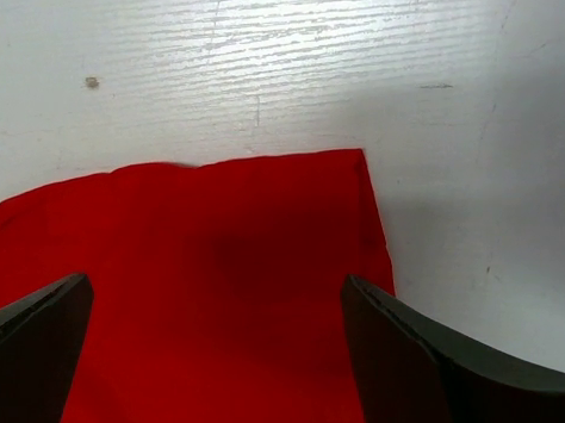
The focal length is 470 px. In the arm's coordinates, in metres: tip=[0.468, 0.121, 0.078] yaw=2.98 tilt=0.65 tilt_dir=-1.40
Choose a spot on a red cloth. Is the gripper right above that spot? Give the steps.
Red cloth: pixel (215, 362)
Spot straight below the gripper: (255, 233)
Offset right in the image ≈ -0.019 m
Offset up in the image ≈ -0.069 m
Image right, in the arm's axes = (cos(yaw), sin(yaw)) = (cos(2.98), sin(2.98)) = (-0.987, 0.161)
Image up, in the arm's axes = (-sin(yaw), cos(yaw)) = (-0.161, -0.987)
Move = offset right × image right + offset up × image up = -0.019 × (-0.987, 0.161) + (-0.069) × (-0.161, -0.987) = (0.030, 0.065) m
Target = tip + move = (0.468, 0.121) + (0.030, 0.065) = (0.498, 0.186) m
Distance to move = √(0.030² + 0.065²) = 0.072 m
Lined up (within 0.02 m)? 0.072 ≥ 0.02, so no
